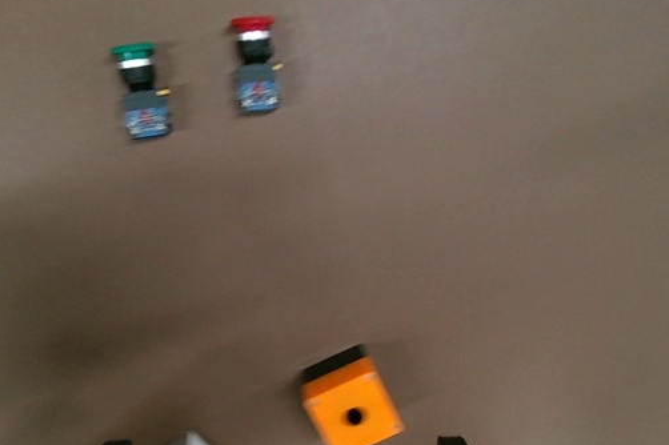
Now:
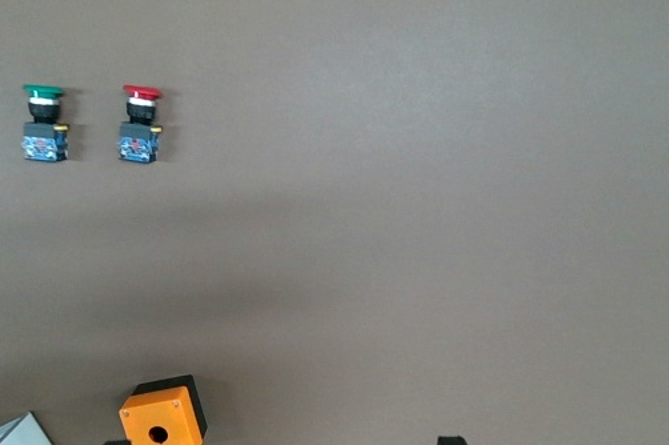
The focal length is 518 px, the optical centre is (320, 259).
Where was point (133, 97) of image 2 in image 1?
[245, 32]
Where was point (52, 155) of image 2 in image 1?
[162, 127]
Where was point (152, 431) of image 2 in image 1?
[347, 414]
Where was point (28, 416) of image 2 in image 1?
[191, 435]
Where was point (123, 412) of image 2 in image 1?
[310, 402]
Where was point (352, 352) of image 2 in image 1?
[534, 274]
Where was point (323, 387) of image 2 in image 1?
[507, 320]
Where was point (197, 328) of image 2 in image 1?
[360, 290]
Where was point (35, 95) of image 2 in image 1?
[126, 57]
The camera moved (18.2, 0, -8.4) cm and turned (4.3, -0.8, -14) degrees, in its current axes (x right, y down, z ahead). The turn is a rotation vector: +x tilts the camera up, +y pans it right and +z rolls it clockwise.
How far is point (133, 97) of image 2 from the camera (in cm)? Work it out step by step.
Same point in image 1: (245, 32)
Lens distortion: small
Without the rotation = (245, 32) rotated by (-4.3, 0.8, 14) degrees = (305, 67)
Parallax in x = 305 - 133 = 172 px
Pixels from centre = 305 - 320 = -15 px
Depth = (focal length * move right - pixels from centre * move ahead) / parallax = (518 * 18.2 - (-15) * (-8.4)) / 172 = (9427.6 - 126) / 172 = 9301.6 / 172 = 54.1 cm
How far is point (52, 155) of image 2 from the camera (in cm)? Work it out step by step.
Same point in image 1: (162, 127)
Lens distortion: small
Without the rotation = (162, 127) rotated by (-4.3, 0.8, 14) degrees = (204, 135)
Parallax in x = 204 - 52 = 152 px
Pixels from centre = 204 - 320 = -116 px
Depth = (focal length * move right - pixels from centre * move ahead) / parallax = (518 * 18.2 - (-116) * (-8.4)) / 152 = (9427.6 - 974.4) / 152 = 8453.2 / 152 = 55.6 cm
